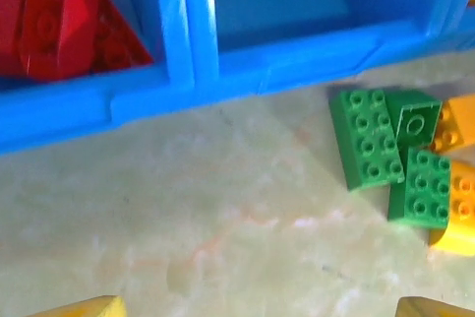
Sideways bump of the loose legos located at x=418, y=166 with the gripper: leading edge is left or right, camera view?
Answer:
right
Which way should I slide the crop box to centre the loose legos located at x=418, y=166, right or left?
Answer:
right
